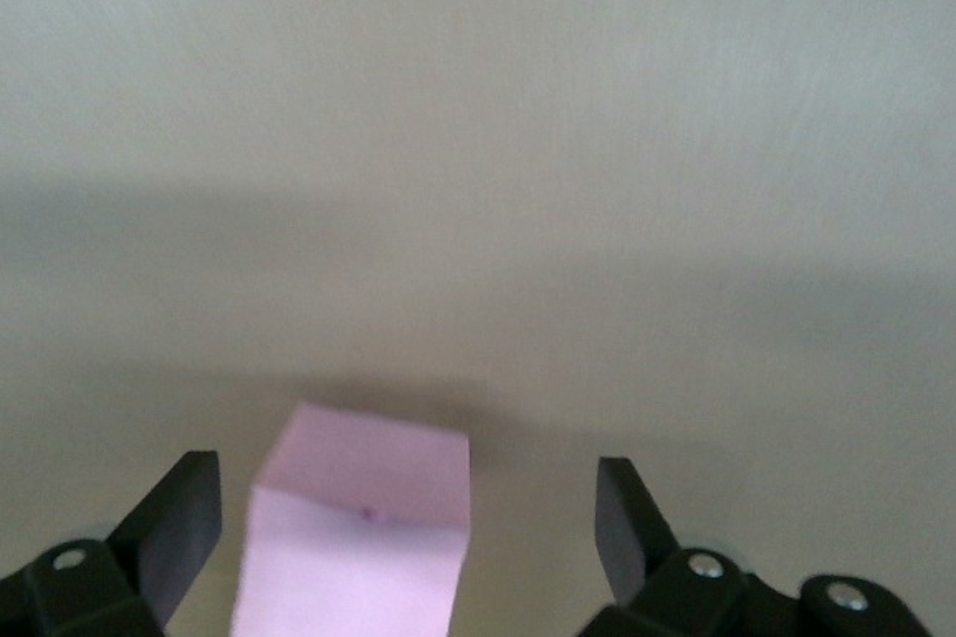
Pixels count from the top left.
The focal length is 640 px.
Estimate the straight-line distance from the gripper tips to the pale pink block at pixel 359,525.
0.021 metres
